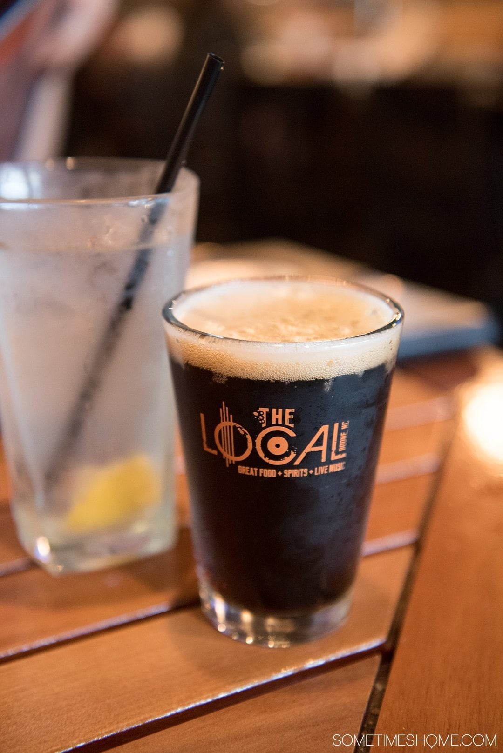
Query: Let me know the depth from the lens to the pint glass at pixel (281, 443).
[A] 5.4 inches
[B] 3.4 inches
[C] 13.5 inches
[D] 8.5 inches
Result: C
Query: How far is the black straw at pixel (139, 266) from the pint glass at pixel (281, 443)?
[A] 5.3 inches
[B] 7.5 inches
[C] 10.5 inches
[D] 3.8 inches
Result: D
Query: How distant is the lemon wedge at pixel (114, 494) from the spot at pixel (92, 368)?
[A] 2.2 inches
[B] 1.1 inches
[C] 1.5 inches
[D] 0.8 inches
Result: A
